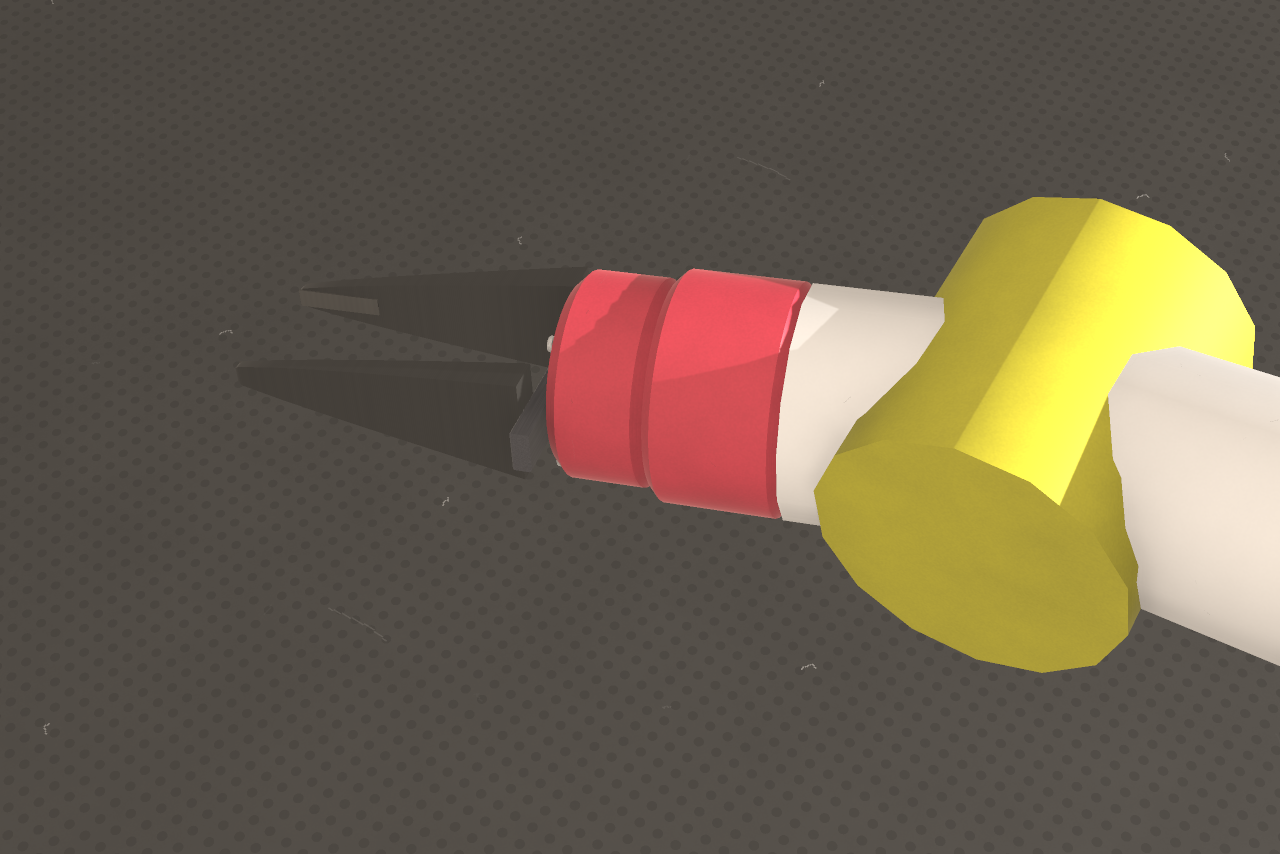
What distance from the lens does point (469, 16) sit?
106.1 centimetres

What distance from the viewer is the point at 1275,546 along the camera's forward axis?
0.448 m

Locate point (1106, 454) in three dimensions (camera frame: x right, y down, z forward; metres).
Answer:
(0.122, 0.007, 0.475)

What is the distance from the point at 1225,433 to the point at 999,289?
0.078 meters

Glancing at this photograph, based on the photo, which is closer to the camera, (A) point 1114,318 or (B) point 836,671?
(A) point 1114,318

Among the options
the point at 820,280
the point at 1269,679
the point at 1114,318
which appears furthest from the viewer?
the point at 820,280

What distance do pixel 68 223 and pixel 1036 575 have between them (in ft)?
2.121

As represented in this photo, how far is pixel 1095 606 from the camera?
0.487 m

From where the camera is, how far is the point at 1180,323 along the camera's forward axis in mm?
502

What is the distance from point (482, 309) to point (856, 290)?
0.422 ft

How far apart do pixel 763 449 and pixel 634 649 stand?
0.308 m

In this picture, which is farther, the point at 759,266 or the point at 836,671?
the point at 759,266

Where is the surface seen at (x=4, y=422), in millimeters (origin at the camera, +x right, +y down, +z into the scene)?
(-311, -2, 887)

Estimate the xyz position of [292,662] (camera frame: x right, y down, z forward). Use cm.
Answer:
(-15.5, 10.5, 80.5)

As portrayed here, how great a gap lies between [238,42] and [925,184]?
0.405 m

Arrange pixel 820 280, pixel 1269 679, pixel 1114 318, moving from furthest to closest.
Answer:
pixel 820 280 > pixel 1269 679 > pixel 1114 318

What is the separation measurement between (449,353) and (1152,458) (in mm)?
498

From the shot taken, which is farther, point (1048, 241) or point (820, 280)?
point (820, 280)

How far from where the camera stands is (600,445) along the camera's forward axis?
1.760 ft

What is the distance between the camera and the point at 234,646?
0.810 m

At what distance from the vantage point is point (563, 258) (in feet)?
3.107

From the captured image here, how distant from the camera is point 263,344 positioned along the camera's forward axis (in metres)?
0.914

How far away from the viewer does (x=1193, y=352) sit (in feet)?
1.625
